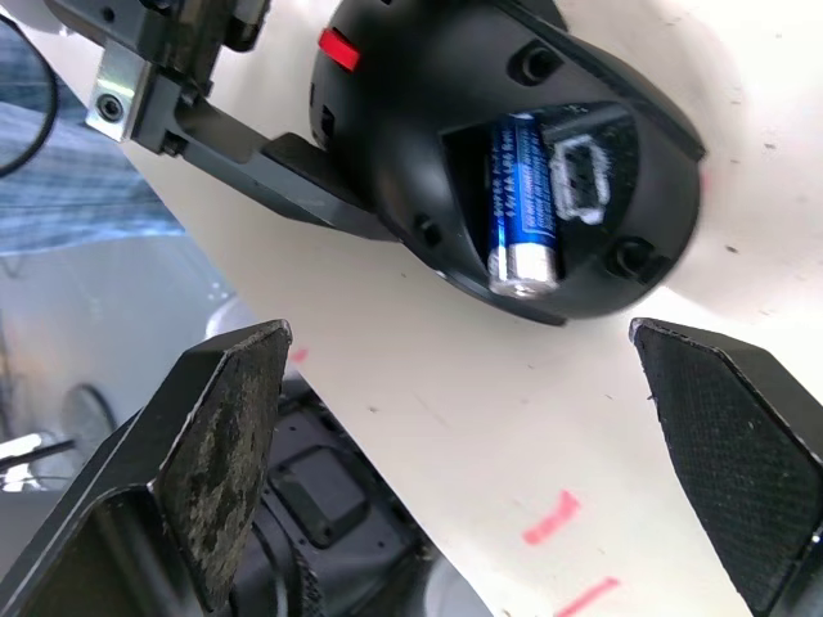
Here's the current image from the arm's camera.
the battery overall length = 4.1 cm
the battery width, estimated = 1.3 cm
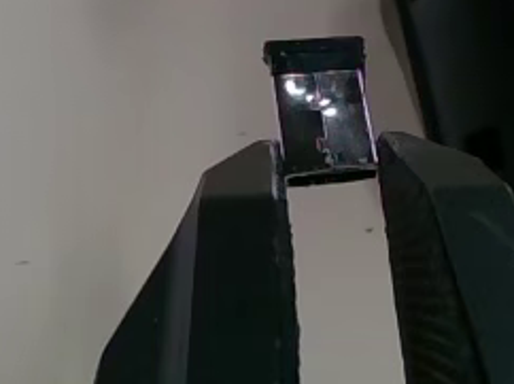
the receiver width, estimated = 1.2 cm
